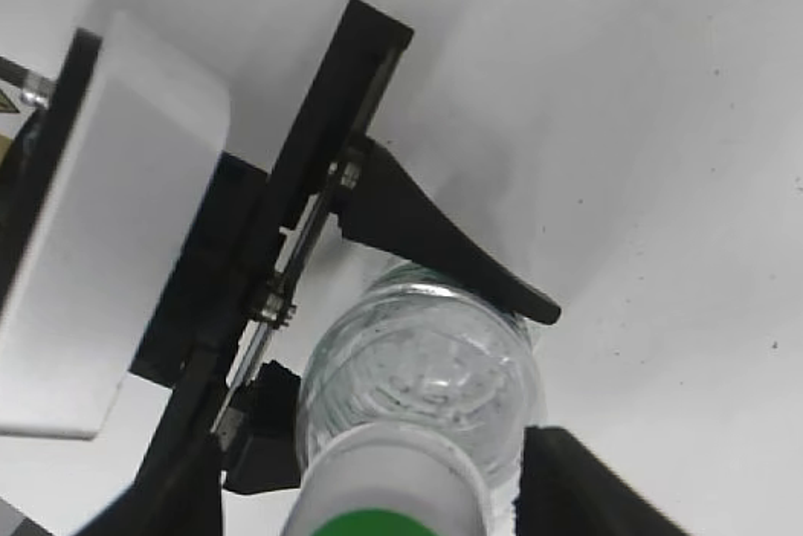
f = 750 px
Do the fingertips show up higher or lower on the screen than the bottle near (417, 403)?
lower

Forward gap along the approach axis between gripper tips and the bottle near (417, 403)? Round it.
around 0.04 metres

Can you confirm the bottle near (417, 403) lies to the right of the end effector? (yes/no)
yes

